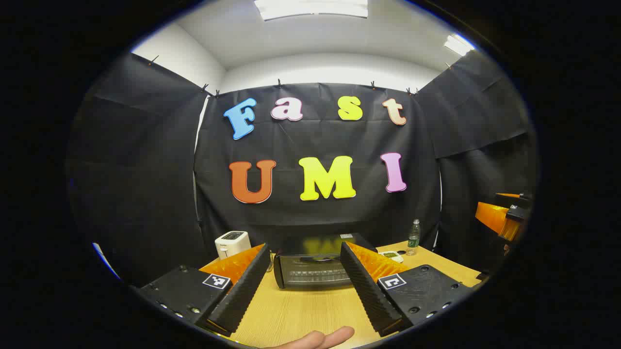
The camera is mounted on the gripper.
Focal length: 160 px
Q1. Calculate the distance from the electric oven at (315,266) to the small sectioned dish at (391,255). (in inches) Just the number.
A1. 16.9

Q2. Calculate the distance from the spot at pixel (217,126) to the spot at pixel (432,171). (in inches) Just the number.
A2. 64.1

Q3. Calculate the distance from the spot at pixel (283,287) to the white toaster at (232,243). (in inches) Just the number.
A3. 11.9

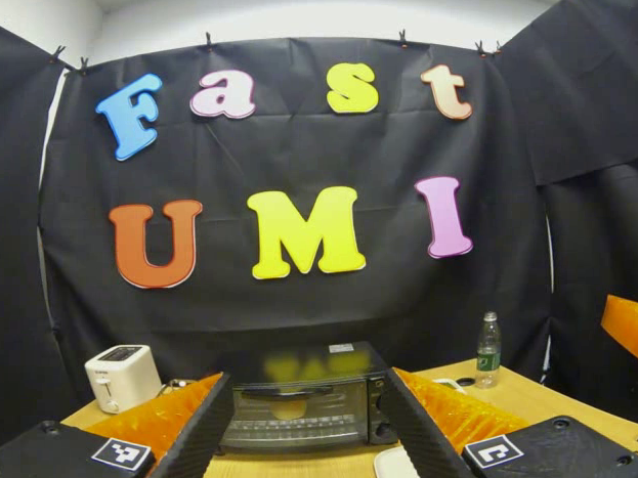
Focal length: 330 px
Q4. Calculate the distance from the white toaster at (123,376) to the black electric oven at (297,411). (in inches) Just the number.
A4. 15.4

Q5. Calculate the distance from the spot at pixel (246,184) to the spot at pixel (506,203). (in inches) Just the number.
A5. 35.1

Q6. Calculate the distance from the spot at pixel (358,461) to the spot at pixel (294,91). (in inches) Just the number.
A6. 46.1

